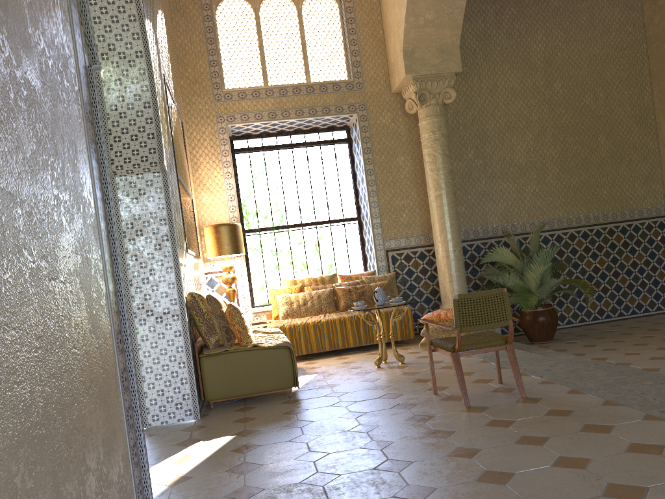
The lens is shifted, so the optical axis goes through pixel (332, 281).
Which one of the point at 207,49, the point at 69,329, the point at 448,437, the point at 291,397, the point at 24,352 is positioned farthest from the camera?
the point at 207,49

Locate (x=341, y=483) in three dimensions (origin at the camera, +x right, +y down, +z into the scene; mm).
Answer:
(67, 1543, 4405)

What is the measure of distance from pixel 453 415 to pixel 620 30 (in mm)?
11886

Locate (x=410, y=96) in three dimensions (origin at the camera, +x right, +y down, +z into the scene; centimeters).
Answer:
(165, -390, 1210)

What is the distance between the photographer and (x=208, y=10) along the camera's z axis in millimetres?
12078

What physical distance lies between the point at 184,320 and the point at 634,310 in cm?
1099

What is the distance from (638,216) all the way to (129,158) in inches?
460

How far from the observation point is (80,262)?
292 centimetres

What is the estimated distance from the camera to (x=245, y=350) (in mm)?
7601

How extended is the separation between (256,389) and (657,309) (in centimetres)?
1059

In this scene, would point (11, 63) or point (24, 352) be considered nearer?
point (24, 352)

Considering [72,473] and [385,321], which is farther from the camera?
[385,321]

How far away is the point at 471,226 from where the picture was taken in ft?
42.4

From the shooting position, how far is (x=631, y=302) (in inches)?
532

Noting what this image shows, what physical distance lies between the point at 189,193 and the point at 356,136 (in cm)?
435

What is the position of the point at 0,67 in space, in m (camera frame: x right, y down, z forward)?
(-1.27, -0.81, 2.19)

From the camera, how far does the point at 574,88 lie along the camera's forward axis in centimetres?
1331

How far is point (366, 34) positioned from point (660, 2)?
6748 millimetres

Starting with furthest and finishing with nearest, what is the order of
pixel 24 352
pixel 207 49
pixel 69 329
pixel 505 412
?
pixel 207 49 → pixel 505 412 → pixel 69 329 → pixel 24 352

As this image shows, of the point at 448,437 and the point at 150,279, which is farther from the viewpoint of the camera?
the point at 150,279

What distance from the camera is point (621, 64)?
531 inches

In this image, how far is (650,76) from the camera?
44.6 ft

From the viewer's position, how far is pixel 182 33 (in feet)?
39.4
